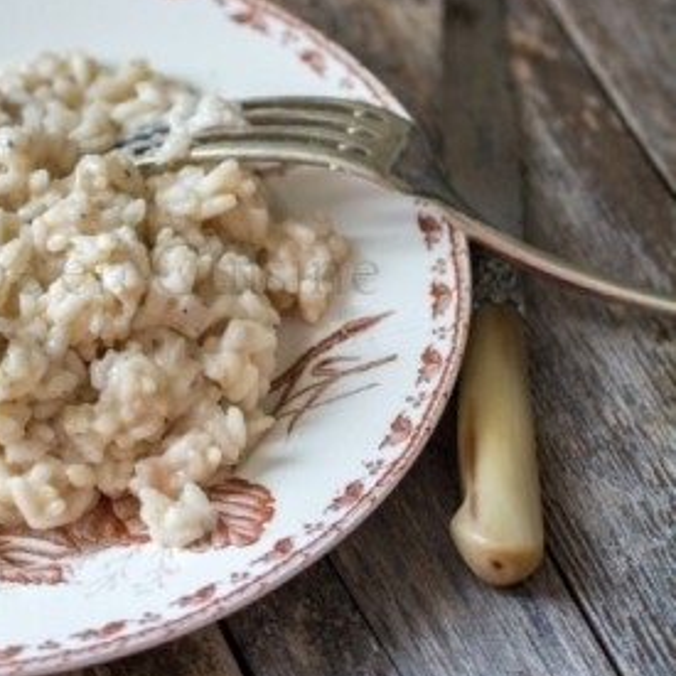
> How far off is the fork tine at pixel (266,148) from whoever took this picture? Roughly is fine. Answer in a sentence.
The fork tine at pixel (266,148) sits 84 centimeters from the camera.
> I want to know how far point (153,57) is from the camera. Roughly is fine. Answer in a sentence.
Point (153,57) appears at a camera distance of 90 centimeters.
> Tell me the distance from the viewpoint to point (615,82). Roughly is fine. Answer in a sentence.
The estimated depth of point (615,82) from the camera is 93 centimeters.
> Looking at this photo, what's the depth of point (259,264)? Roughly is fine. Answer in a sentence.
Seen from the camera, point (259,264) lies at a depth of 83 centimeters.
> What depth would a depth sensor at the camera report for point (276,146)? Roughly is fine. Answer in a sentence.
Point (276,146) sits 84 centimeters from the camera.
